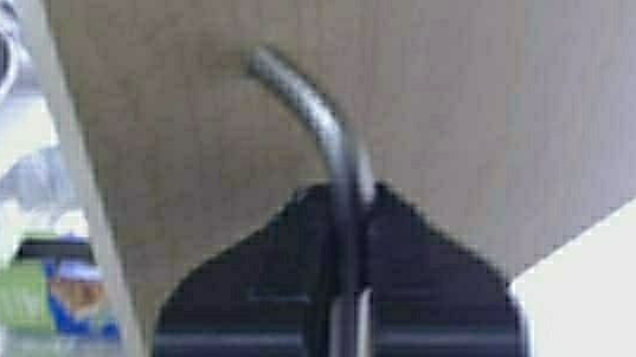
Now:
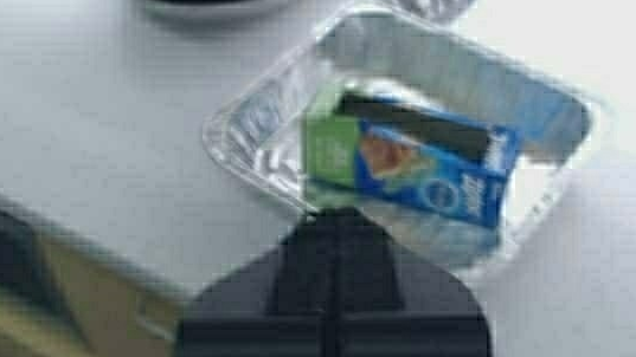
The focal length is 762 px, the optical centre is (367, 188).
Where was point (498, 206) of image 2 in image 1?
hidden
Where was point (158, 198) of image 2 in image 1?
out of view
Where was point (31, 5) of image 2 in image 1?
out of view
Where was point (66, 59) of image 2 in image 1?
out of view
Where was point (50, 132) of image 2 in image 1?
out of view
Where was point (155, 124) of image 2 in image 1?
out of view
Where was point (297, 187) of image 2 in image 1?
out of view
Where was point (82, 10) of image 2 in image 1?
out of view
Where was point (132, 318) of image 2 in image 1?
out of view
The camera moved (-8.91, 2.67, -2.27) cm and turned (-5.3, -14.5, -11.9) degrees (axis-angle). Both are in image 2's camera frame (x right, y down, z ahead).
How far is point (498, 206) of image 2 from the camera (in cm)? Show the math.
Same point in image 1: hidden, so can't triangulate
Depth ≈ 61.4 cm
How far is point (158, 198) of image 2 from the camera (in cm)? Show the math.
Same point in image 1: out of view, so can't triangulate
Depth ≈ 66.9 cm
